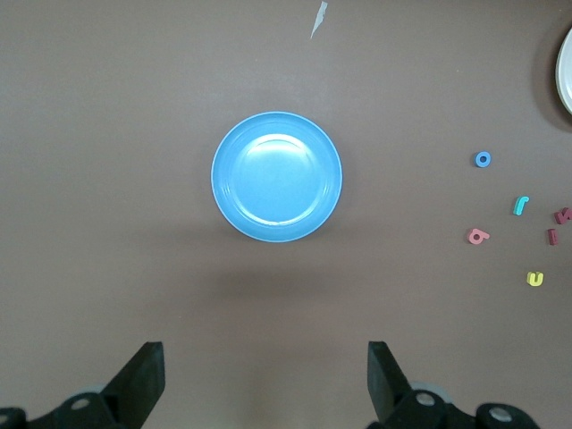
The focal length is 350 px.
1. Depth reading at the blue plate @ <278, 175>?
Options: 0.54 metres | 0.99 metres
0.54 metres
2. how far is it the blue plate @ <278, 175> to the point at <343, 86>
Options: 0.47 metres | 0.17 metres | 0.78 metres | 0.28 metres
0.17 metres
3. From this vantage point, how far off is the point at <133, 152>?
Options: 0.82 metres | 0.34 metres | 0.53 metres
0.53 metres
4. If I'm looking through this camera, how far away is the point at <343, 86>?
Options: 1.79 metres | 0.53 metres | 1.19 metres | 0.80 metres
0.53 metres
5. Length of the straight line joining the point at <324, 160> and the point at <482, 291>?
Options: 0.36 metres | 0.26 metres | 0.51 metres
0.36 metres
